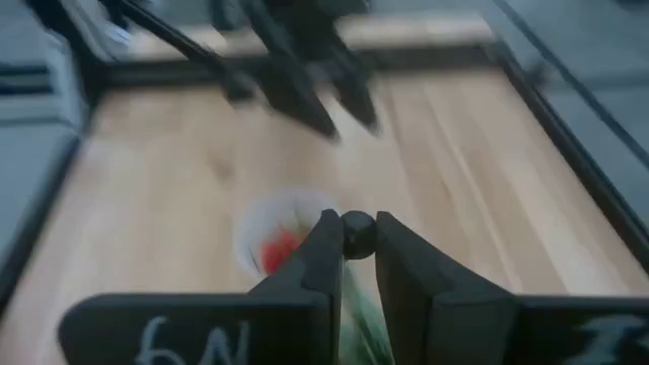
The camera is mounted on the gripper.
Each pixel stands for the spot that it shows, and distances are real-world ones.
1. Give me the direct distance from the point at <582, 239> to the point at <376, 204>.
About 25.5 cm apart.
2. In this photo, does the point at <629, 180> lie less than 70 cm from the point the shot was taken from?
Nope.
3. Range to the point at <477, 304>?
Estimated at 4.9 cm.
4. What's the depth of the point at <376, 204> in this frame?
I'd say 42.9 cm.
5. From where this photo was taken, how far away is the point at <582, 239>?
Approximately 39.9 cm.
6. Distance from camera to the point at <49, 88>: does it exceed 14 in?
Yep.
